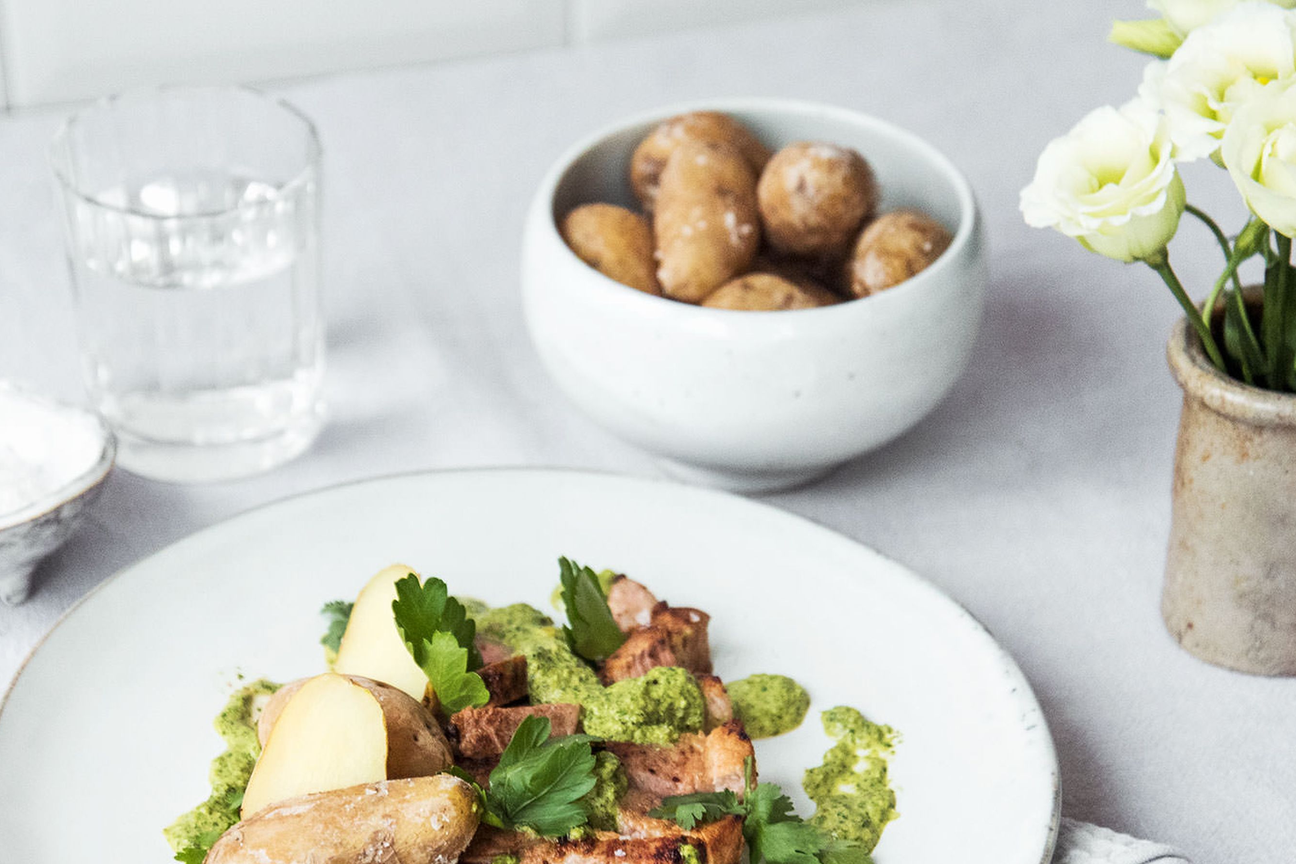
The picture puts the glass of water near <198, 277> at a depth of 31.2 in.
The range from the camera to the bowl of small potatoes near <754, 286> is 29.8 in.
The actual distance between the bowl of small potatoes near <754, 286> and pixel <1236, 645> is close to 6.7 in.
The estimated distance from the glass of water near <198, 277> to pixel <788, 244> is 7.0 in.
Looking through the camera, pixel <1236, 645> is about 28.6 in away.
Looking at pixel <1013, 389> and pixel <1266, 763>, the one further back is pixel <1013, 389>.
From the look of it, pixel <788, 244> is 31.0 in from the camera.
